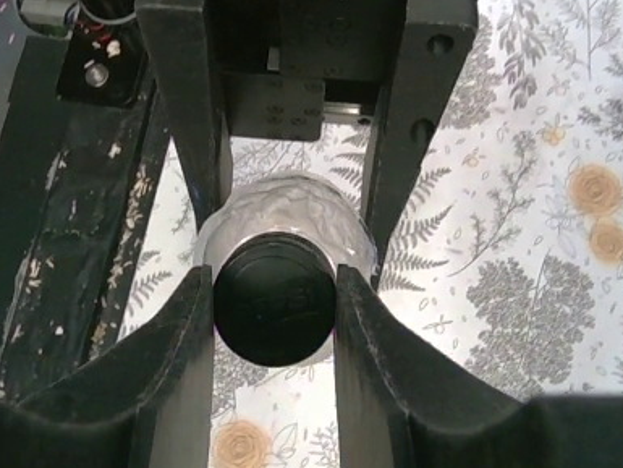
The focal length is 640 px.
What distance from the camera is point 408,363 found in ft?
0.30

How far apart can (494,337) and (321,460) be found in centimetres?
15.2

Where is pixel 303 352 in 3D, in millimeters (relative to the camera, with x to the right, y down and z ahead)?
(-2, 28, 154)

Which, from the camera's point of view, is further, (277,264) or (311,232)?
(311,232)

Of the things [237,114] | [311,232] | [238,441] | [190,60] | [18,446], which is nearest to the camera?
[18,446]

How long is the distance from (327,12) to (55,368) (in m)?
0.39

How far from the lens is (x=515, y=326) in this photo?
470 mm

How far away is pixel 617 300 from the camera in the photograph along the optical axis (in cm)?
47.0

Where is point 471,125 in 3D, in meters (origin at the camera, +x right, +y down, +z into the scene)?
(0.127, -0.086, 0.506)

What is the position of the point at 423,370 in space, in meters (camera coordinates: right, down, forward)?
(0.015, 0.018, 0.088)

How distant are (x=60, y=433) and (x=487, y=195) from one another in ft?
1.56

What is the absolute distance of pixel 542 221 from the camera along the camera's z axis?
0.49 meters

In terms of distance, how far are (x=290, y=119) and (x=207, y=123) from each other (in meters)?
0.05

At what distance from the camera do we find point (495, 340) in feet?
1.54

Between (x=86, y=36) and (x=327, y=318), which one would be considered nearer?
(x=327, y=318)

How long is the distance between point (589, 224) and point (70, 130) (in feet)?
1.38

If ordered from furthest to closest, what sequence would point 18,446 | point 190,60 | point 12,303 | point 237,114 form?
point 12,303 → point 237,114 → point 190,60 → point 18,446

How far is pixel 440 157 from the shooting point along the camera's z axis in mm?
501

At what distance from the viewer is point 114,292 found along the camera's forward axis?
0.50 m

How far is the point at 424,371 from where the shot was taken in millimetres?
88

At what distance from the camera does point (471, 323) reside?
47.2 cm

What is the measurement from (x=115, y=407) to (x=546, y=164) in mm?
476

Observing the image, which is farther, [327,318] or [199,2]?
[199,2]
